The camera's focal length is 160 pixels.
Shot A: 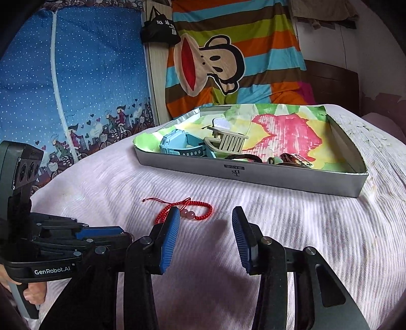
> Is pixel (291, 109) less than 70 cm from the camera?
Yes.
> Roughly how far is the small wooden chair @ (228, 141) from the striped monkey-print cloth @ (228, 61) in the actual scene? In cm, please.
Approximately 138.5 cm.
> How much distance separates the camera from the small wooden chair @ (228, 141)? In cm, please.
21.0 cm or so.
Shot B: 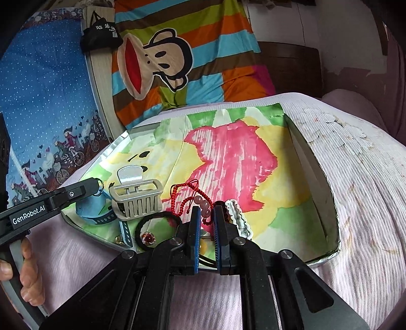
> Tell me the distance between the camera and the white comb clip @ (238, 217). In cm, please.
I'd say 13.9 cm.
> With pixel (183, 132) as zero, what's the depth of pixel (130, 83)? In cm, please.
Pixel (130, 83) is 74.9 cm farther back.
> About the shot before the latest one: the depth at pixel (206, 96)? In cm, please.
Roughly 117.7 cm.
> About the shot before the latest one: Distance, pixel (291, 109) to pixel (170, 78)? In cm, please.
approx 129.6 cm
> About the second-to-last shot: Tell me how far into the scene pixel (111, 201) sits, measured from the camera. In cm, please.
That's 18.0 cm.
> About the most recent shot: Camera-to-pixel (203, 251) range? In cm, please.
Pixel (203, 251) sits about 12.3 cm away.
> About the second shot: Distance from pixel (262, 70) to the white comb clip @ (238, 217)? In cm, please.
They're about 132.3 cm apart.
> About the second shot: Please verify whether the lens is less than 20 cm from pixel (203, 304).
Yes.
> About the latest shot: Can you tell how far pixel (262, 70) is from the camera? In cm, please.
Maybe 102.5 cm.
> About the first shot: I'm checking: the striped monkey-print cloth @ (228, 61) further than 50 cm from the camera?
Yes.
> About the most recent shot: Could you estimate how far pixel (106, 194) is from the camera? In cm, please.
Estimated at 18.8 cm.
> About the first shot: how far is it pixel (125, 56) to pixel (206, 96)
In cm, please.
Straight line: 72.8 cm.
